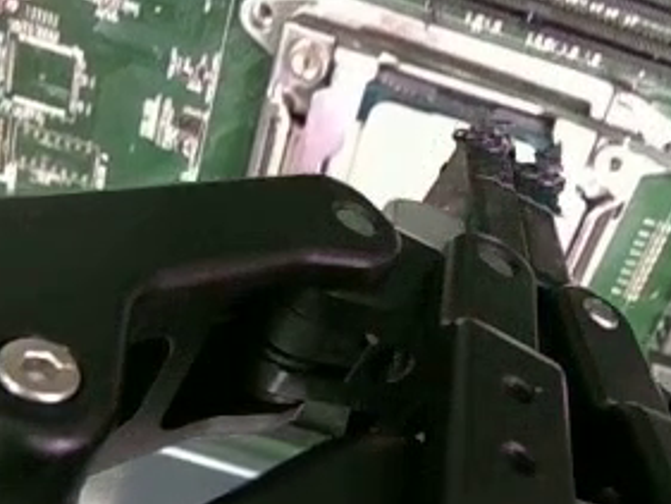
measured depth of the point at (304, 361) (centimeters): 10.8
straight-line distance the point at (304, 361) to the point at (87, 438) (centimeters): 4.0
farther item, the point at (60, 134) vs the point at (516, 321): point at (60, 134)
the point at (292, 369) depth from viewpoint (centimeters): 10.8
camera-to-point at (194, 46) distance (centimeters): 21.1
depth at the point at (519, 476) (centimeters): 7.8
